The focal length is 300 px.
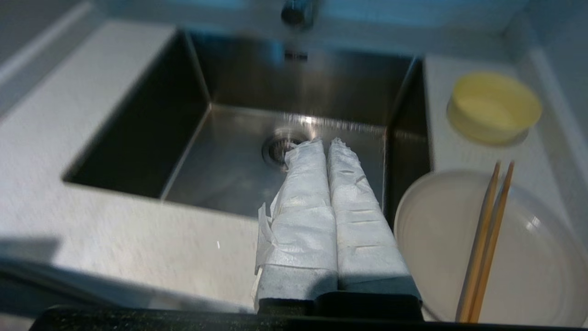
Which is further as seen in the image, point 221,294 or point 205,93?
point 205,93

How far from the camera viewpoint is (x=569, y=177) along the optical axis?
1.235 feet

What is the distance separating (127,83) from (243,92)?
0.282 m

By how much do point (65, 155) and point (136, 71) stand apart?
19.6 cm

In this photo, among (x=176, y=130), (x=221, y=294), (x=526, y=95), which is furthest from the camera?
(x=176, y=130)

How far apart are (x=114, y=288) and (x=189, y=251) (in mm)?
108

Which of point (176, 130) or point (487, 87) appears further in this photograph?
point (176, 130)

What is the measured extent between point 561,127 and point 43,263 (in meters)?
0.688

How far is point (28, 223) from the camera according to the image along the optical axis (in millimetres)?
369

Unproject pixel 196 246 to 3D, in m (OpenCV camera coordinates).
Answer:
(-0.116, 0.094, 0.350)

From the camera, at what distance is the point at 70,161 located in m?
0.425

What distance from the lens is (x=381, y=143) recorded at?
0.710m

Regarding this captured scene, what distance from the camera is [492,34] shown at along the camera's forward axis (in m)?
0.599

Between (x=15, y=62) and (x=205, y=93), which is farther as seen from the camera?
(x=205, y=93)

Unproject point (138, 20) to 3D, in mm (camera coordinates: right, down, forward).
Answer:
(-339, -315, 639)

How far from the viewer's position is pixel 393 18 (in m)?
0.631

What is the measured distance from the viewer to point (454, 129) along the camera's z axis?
44.3cm

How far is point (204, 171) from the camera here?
0.680m

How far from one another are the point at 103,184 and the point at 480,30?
30.38 inches

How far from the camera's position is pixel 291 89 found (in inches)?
27.79

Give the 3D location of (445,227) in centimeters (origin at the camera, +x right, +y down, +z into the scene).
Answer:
(17.3, 7.0, 34.2)

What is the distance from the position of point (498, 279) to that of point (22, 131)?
66.8cm

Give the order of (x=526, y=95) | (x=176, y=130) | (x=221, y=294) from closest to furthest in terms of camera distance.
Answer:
(x=221, y=294) → (x=526, y=95) → (x=176, y=130)
